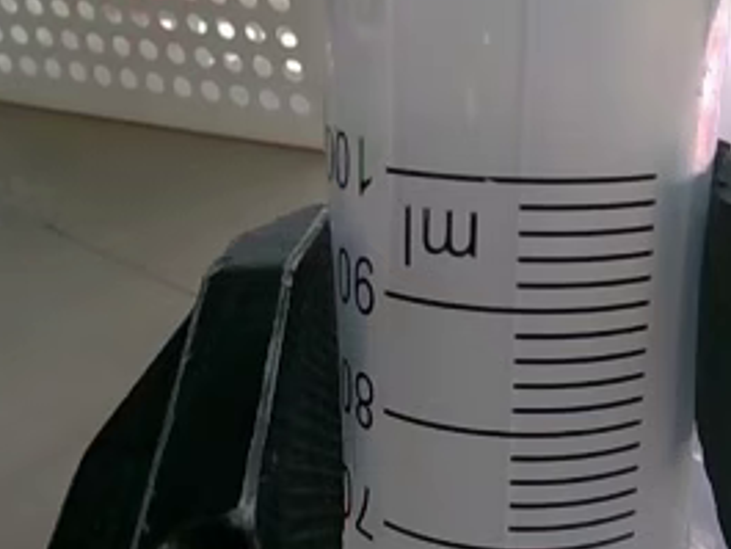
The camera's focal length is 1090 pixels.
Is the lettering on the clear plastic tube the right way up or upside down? The lettering on the tube is upside down.
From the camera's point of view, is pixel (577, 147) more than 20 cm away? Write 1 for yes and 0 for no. 0
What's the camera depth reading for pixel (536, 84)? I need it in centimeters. I'd estimate 7.7 cm.
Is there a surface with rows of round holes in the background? Yes, a pale surface with rows of round holes is in the background.
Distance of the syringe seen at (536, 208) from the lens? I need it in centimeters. Roughly 8.0 cm from the viewpoint.
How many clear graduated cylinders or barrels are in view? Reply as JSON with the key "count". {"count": 1}
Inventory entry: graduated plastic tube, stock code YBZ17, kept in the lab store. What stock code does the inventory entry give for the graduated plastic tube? Stock code YBZ17
